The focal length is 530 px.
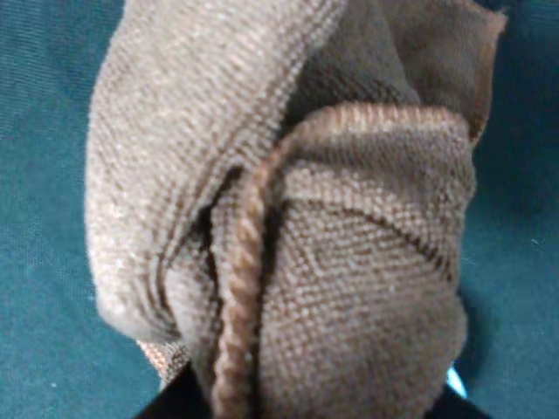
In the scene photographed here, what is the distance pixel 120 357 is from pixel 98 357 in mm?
15

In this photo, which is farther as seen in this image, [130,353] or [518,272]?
[130,353]

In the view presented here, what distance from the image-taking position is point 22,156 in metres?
0.291

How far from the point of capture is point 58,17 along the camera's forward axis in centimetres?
26.2

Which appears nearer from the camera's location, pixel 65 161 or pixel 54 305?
pixel 65 161

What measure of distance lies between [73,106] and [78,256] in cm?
8.8

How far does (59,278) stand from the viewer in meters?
0.318

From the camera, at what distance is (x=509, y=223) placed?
10.99 inches

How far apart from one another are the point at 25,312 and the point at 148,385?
0.289 ft

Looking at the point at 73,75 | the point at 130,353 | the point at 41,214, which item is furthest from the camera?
the point at 130,353

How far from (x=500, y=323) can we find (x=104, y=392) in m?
0.249

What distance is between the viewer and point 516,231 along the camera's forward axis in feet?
0.920

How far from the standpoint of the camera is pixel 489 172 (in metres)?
0.270

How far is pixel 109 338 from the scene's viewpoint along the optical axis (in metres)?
0.331

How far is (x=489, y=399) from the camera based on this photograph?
324mm

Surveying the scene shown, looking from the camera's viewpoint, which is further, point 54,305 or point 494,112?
point 54,305

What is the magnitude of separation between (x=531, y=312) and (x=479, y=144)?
4.10 inches

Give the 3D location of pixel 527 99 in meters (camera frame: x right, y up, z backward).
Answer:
(0.118, 0.052, -0.254)

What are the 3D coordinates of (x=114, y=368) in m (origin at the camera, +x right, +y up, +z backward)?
(-0.104, -0.102, -0.340)

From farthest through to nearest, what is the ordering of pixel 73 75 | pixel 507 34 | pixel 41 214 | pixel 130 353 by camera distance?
pixel 130 353, pixel 41 214, pixel 73 75, pixel 507 34

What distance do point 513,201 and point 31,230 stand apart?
26.5cm

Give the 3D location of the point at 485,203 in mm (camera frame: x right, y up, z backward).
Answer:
(106, 2, -276)

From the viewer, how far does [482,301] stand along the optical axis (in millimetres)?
299
